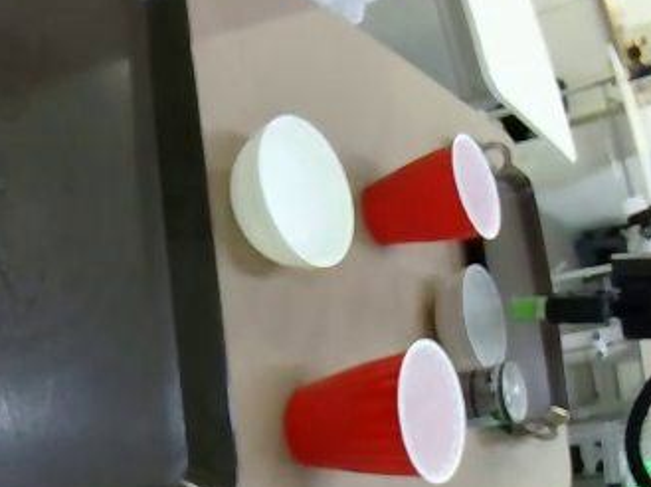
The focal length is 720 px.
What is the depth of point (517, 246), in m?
1.024
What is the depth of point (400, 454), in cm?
45.1
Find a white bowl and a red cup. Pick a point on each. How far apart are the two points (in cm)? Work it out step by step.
White bowl: pixel (289, 185), depth ≈ 49.0 cm
Red cup: pixel (390, 414), depth ≈ 45.1 cm
Offset across the image ≈ 16.7 cm
Depth offset = 49.0 - 45.1 = 3.9 cm
Total distance = √(offset across the image² + depth offset²) = √(16.7² + 3.9²) = 17.1 cm
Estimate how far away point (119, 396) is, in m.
0.400
